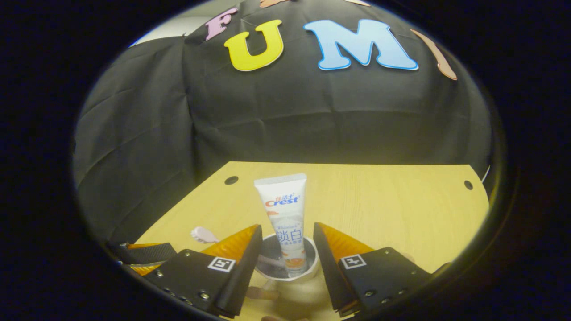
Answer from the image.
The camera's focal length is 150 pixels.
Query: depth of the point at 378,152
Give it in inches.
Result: 17.2 in.
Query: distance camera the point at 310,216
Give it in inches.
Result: 11.5 in.
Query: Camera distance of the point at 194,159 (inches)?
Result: 31.1 in.
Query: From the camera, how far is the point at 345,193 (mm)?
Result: 334 mm.
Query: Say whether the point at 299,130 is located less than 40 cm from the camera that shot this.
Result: No.
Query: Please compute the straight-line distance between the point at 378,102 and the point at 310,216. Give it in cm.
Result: 44.4 cm.
